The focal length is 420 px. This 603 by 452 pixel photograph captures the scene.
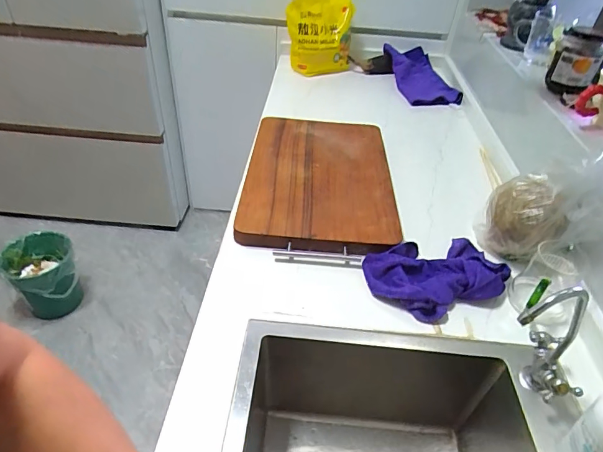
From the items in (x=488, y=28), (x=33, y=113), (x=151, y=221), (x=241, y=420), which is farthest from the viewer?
(x=151, y=221)

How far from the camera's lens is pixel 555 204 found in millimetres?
630

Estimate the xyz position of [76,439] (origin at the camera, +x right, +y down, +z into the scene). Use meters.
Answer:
(-0.158, 0.150, 0.293)

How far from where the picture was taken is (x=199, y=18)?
141.0 centimetres

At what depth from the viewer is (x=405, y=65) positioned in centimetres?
133.3

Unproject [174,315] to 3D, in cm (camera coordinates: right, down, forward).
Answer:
(-47.8, 33.5, 156.7)

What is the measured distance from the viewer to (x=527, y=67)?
1058mm

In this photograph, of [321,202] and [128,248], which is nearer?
[321,202]

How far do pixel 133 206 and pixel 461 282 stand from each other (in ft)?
4.96

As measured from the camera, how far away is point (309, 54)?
1354 mm

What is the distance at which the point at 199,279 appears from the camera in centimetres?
178.3

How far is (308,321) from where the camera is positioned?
0.62m

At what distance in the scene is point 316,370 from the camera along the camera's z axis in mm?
709

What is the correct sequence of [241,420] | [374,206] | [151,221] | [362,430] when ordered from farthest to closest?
[151,221] → [374,206] → [362,430] → [241,420]

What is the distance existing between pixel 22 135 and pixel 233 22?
36.76 inches

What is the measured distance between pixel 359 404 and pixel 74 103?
4.679 ft

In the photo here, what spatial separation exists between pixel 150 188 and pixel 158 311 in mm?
515

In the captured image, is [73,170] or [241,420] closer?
[241,420]

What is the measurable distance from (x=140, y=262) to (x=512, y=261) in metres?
1.45

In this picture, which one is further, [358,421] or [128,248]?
[128,248]

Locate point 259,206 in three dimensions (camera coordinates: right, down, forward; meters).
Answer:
(-0.077, -0.036, 0.767)

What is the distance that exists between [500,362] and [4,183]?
1913 mm

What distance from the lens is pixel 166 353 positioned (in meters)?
1.42
